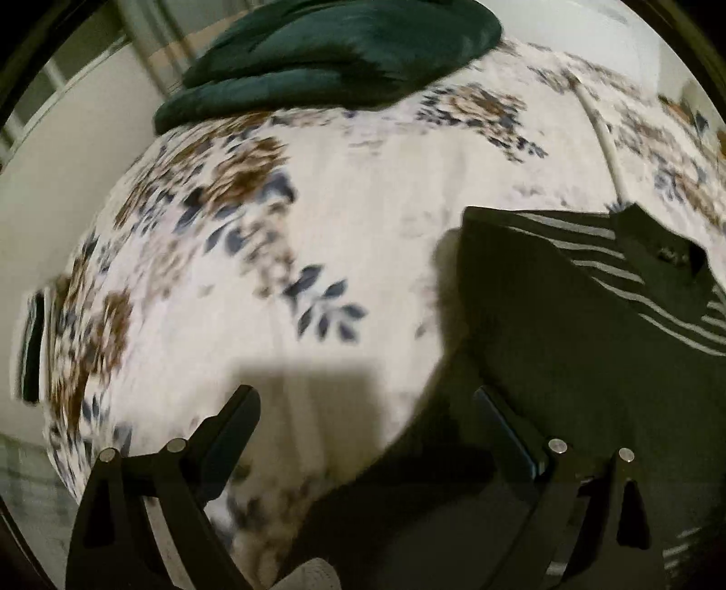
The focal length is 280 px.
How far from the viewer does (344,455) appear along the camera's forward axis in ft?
0.512

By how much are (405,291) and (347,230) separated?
7.8 centimetres

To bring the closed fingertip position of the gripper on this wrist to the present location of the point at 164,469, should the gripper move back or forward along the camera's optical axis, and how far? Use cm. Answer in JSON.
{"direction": "back", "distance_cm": 7.9}

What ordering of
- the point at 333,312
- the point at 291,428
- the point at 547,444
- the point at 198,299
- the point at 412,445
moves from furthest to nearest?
1. the point at 198,299
2. the point at 333,312
3. the point at 291,428
4. the point at 412,445
5. the point at 547,444

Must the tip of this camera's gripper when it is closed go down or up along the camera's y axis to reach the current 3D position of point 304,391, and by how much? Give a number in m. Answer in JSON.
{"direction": "down", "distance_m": 0.022}

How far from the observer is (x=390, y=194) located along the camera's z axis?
23.9 centimetres

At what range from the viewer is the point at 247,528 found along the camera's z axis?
13.9cm

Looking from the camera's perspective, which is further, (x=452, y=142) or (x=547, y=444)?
(x=452, y=142)

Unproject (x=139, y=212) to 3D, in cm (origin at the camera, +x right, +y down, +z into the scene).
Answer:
(-40.1, -16.9, 35.2)

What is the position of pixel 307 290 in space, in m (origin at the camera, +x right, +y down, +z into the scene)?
(-0.044, -0.013, 0.212)

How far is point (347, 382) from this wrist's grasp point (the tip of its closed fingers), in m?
0.049

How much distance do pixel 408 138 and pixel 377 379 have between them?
266mm

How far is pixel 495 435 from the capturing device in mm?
82

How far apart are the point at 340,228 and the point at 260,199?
0.110m

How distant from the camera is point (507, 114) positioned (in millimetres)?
276

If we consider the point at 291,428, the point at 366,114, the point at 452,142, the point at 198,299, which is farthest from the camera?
the point at 366,114

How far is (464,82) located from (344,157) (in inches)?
11.67

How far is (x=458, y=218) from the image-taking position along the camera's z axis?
0.214 m

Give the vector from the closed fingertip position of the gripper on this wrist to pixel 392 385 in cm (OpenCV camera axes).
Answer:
(1.8, 1.5, 3.9)

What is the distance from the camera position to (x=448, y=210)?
0.719 feet

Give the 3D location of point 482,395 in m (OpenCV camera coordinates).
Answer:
(0.046, 0.034, 0.097)

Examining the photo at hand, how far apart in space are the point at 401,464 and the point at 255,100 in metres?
0.578

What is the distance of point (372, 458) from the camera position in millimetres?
152

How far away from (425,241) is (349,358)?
0.351 feet

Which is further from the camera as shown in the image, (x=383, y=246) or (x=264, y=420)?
(x=383, y=246)

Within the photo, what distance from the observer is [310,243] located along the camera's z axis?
232 millimetres
